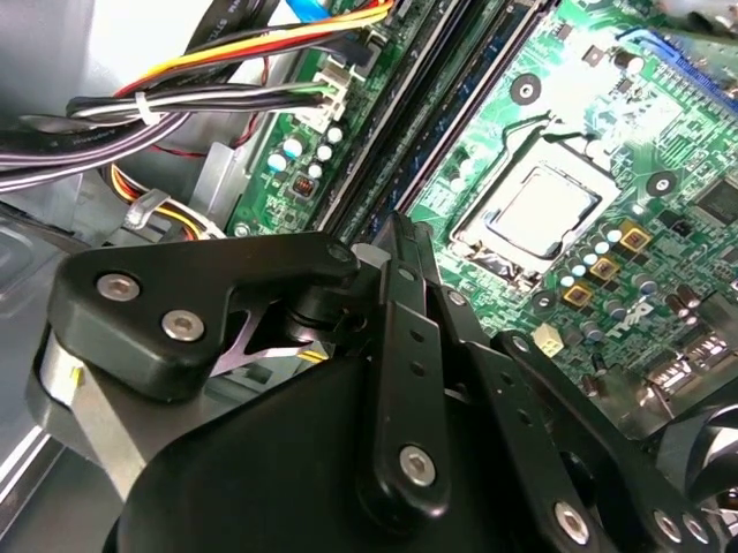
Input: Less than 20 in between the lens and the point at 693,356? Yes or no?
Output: yes
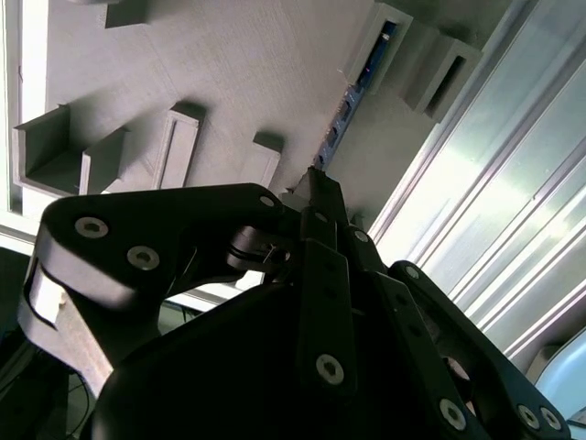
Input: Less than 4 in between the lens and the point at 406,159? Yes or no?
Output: no
